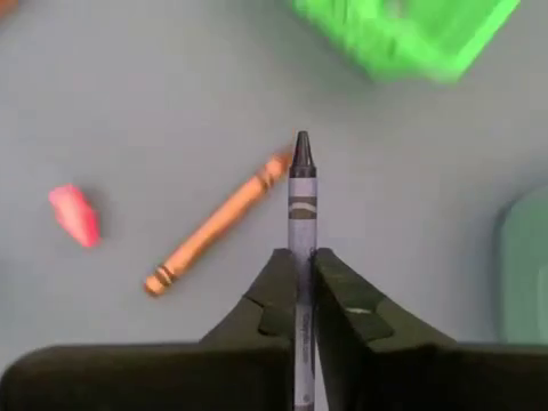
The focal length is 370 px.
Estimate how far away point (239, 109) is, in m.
0.17
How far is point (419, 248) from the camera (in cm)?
17.9
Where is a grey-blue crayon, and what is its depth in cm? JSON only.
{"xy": [301, 217], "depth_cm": 10.0}
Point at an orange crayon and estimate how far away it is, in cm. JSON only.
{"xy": [214, 224], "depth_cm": 16.2}
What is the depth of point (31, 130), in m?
0.16
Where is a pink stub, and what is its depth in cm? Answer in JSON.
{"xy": [74, 214], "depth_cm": 15.2}
